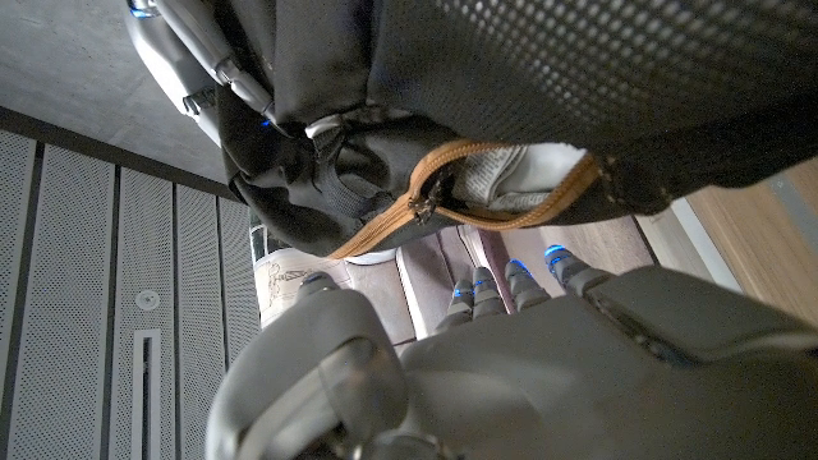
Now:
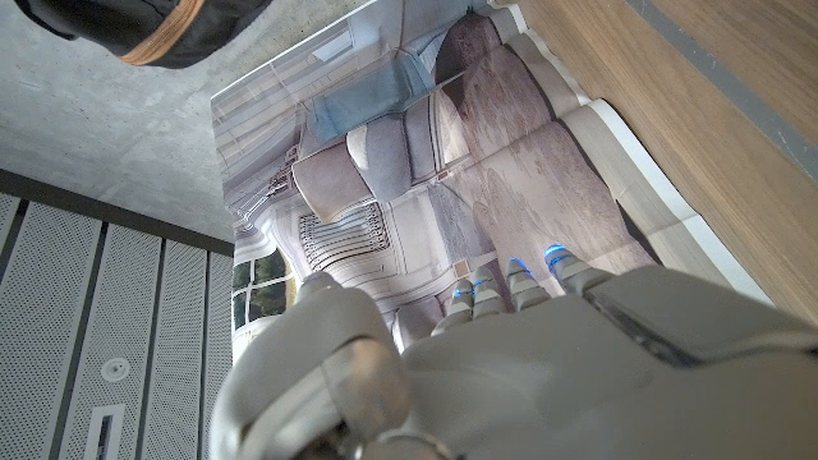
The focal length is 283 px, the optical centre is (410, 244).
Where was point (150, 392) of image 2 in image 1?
[180, 320]
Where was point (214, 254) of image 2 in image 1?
[222, 199]
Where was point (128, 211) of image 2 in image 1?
[137, 155]
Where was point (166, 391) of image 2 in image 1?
[194, 318]
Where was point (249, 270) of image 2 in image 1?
hidden
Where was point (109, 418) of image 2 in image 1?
[149, 339]
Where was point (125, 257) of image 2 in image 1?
[141, 199]
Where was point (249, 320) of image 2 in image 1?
[268, 251]
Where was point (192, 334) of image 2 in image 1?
[211, 269]
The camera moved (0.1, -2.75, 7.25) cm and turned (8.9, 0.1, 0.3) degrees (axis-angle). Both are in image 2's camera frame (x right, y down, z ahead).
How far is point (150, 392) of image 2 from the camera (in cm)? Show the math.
In image 1: (180, 320)
Lens distortion: small, but non-square pixels can throw off triangulation
Depth ≈ 101.9 cm
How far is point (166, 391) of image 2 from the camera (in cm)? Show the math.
In image 1: (194, 318)
Lens distortion: small, but non-square pixels can throw off triangulation
Depth ≈ 106.1 cm
